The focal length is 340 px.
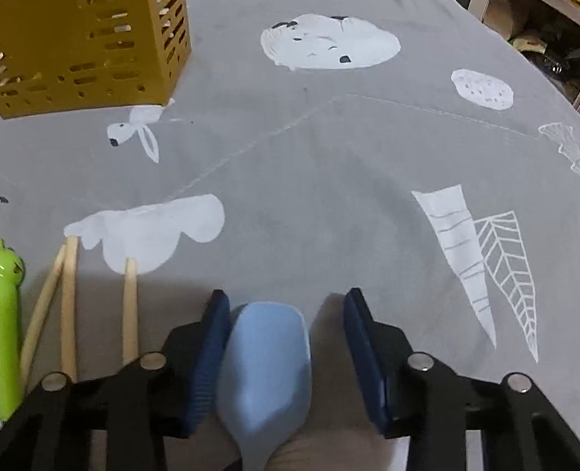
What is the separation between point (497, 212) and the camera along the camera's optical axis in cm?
15.7

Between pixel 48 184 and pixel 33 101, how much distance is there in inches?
3.30

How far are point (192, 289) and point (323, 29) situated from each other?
0.754ft

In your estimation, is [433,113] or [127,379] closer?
[127,379]

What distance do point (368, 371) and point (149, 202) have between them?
12.3 centimetres

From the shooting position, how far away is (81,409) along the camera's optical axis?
0.060 m

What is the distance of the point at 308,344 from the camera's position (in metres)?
0.120

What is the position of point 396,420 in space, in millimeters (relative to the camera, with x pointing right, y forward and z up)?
(22, 61, -38)

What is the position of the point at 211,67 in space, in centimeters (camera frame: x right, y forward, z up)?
(-5.3, 21.0, 11.4)

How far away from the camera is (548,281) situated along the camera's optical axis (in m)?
0.137

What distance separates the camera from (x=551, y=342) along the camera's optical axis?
0.397ft

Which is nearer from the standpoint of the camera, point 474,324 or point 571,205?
point 474,324

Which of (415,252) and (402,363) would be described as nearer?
(402,363)

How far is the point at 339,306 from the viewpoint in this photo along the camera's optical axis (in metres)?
0.132

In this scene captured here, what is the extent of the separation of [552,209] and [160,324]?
0.703 ft

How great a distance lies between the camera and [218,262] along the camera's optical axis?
0.139 meters

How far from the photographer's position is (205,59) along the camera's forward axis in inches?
8.43
